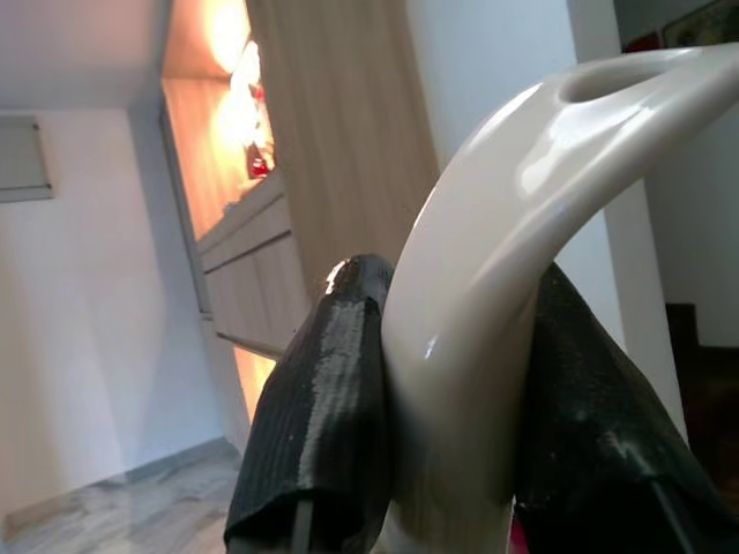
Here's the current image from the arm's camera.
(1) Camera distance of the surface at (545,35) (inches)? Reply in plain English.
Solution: From where the picture was taken, the surface at (545,35) is about 35 in away.
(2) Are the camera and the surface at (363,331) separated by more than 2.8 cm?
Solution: yes
